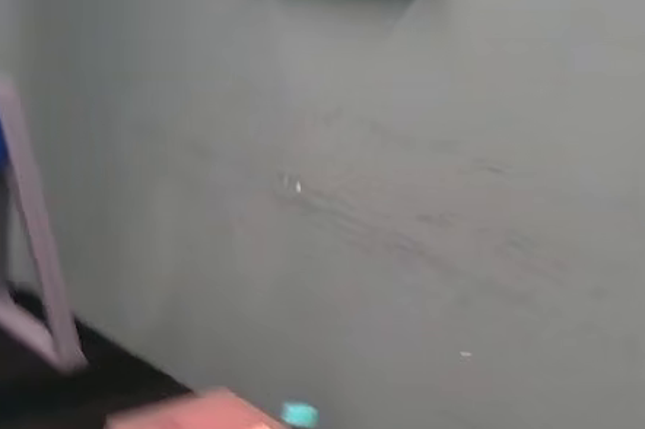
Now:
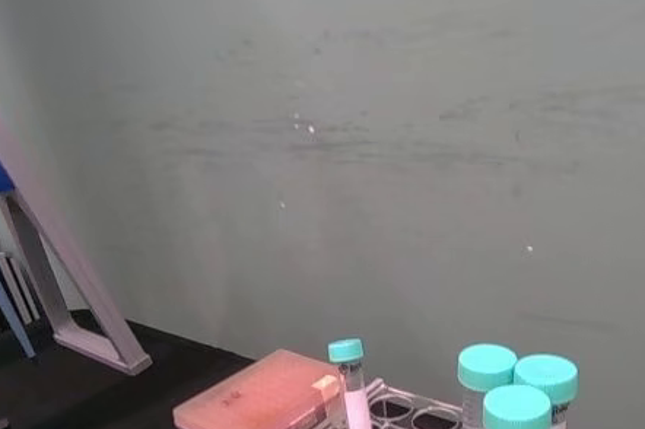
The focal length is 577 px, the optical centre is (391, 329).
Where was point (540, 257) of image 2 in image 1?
[472, 365]
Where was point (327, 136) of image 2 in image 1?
[312, 199]
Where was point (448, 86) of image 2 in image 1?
[434, 196]
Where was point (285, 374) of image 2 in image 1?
[226, 416]
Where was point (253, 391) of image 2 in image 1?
[193, 425]
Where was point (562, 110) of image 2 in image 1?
[524, 248]
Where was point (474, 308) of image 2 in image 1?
[401, 393]
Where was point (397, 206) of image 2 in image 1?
[358, 282]
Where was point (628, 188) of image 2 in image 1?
[561, 330]
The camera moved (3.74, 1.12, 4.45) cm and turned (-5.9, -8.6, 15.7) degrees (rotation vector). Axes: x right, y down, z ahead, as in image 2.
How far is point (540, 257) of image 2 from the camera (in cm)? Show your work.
Same point in image 1: (472, 365)
Lens distortion: small
Corrected for the turn = (472, 365) rotated by (5.9, 8.6, -15.7) degrees = (561, 270)
Disparity in x = 561 - 540 = 21 px
Pixels from centre = 561 - 391 = 170 px
Depth = (focal length · move right - pixels from centre · move ahead) / disparity = (577 · 3.74 - 170 · 4.45) / 21 = (2157.98 - 756.5) / 21 = 1401.48 / 21 = 66.7 cm
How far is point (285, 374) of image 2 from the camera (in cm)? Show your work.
Same point in image 1: (226, 416)
Lens distortion: small
Corrected for the turn = (226, 416) rotated by (5.9, 8.6, -15.7) degrees = (337, 383)
Disparity in x = 337 - 285 = 52 px
Pixels from centre = 337 - 391 = -54 px
Depth = (focal length · move right - pixels from centre · move ahead) / disparity = (577 · 3.74 - (-54) · 4.45) / 52 = (2157.98 - (-240.3)) / 52 = 2398.28 / 52 = 46.1 cm
